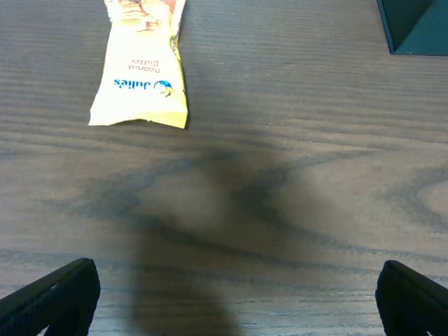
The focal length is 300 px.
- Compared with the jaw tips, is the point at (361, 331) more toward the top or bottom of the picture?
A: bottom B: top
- A
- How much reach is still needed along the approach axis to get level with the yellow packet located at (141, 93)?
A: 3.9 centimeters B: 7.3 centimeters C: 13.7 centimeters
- C
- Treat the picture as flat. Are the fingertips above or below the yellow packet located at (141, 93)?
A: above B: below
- B
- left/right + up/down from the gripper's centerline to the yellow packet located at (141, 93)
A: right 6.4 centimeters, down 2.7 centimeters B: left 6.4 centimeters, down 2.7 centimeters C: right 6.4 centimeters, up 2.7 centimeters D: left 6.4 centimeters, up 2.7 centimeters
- D
